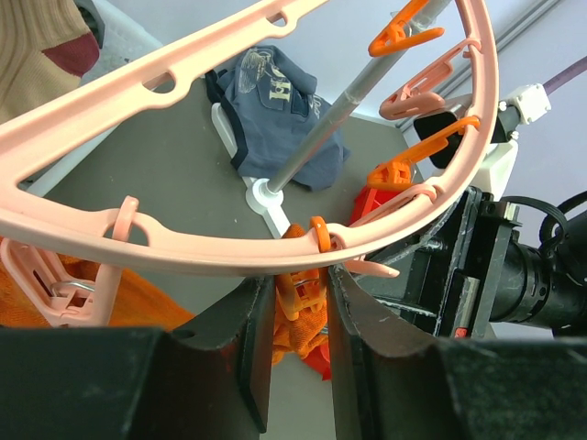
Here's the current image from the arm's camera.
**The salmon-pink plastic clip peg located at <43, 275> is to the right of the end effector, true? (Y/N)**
N

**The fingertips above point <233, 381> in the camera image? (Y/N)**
Y

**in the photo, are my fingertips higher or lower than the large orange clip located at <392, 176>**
lower

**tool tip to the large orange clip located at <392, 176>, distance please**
10.0 cm

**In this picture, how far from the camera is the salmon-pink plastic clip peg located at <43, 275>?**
13.2 cm

